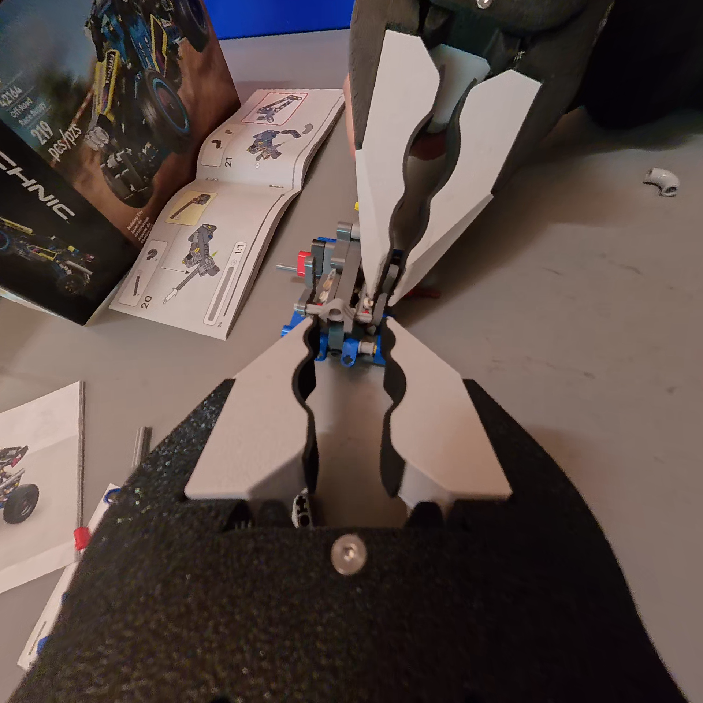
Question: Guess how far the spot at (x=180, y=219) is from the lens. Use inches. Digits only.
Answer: 9.1

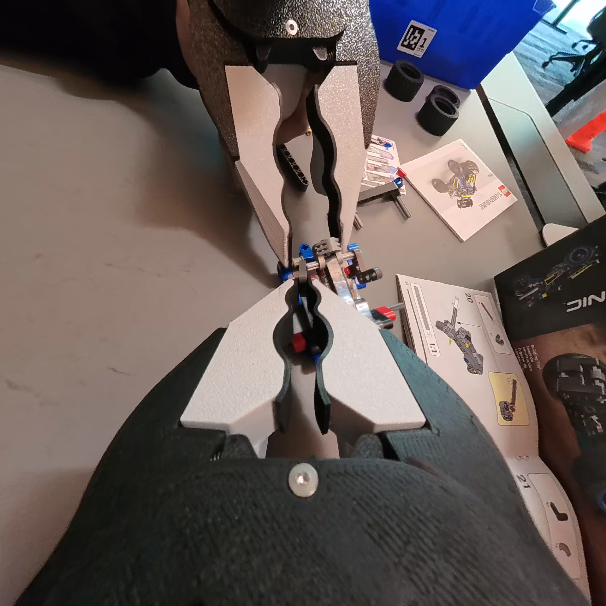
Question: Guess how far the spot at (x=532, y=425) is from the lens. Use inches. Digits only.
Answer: 7.5

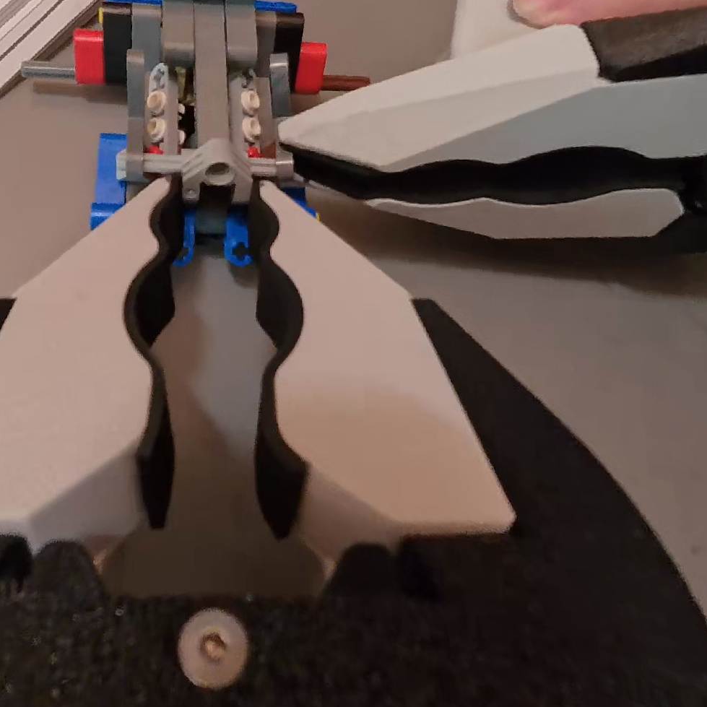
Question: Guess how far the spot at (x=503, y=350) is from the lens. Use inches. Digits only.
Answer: 7.7

